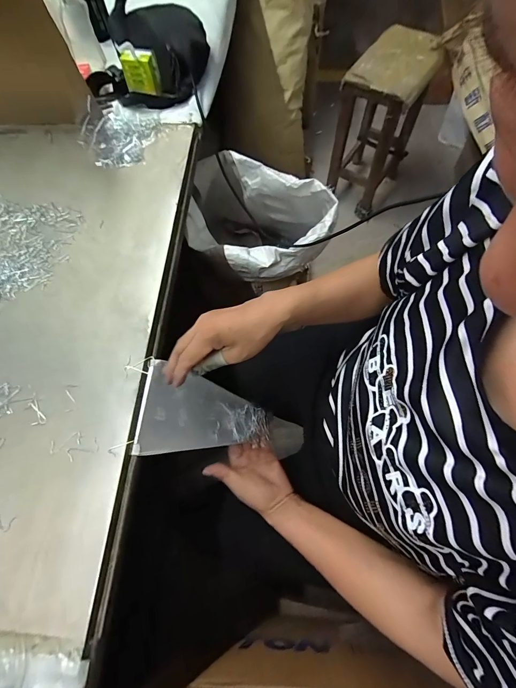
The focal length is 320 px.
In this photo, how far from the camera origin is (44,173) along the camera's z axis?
1.797 feet

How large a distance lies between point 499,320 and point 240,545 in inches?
28.49

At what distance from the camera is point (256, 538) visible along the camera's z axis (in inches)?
28.79

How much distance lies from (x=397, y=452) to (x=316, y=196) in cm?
55.9

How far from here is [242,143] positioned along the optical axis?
1454 mm

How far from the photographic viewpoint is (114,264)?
1.568ft

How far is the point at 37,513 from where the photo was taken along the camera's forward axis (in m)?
0.35

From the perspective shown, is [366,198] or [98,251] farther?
[366,198]

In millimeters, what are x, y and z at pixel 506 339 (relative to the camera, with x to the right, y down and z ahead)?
(155, -3, 201)

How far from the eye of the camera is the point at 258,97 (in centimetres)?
140.2

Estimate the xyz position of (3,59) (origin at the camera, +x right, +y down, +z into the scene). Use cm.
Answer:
(-39.0, -43.6, 49.2)

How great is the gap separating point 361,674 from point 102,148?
35.74 inches

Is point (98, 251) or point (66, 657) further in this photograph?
point (98, 251)

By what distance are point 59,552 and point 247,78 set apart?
169.4 cm

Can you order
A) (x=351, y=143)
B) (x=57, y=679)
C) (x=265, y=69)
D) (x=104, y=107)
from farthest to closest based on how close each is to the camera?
1. (x=351, y=143)
2. (x=265, y=69)
3. (x=104, y=107)
4. (x=57, y=679)

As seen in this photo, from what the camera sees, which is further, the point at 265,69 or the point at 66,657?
the point at 265,69

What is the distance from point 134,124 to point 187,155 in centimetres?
13.0

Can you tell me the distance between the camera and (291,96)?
1.38 m

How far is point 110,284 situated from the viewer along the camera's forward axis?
18.28 inches

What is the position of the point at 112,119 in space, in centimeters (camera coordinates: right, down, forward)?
(-26.3, -40.7, 58.2)

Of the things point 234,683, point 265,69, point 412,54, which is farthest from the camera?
point 265,69

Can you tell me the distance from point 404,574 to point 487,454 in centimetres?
21.8

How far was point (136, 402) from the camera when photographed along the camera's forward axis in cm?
38.8
